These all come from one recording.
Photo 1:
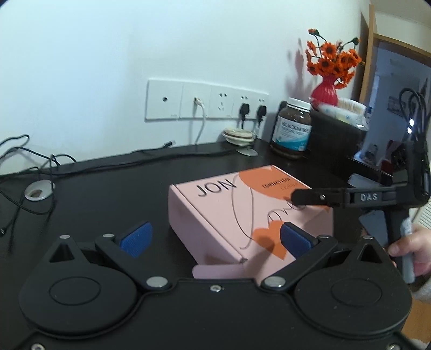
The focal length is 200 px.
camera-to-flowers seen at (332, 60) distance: 56.3 centimetres
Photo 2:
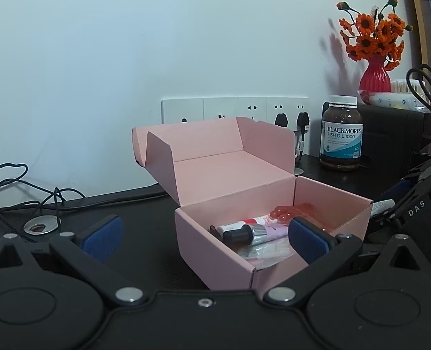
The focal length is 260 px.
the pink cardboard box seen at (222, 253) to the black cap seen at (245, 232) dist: 8.1 centimetres
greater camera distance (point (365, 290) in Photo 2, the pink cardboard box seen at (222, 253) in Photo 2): the pink cardboard box seen at (222, 253) in Photo 2
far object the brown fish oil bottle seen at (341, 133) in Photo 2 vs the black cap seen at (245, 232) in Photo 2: the brown fish oil bottle
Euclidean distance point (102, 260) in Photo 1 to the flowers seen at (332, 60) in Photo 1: 83.1 centimetres
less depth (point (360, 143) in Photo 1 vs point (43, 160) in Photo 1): point (43, 160) in Photo 1
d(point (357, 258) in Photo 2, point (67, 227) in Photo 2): 34.8 centimetres
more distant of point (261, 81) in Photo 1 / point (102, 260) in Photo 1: point (261, 81) in Photo 1
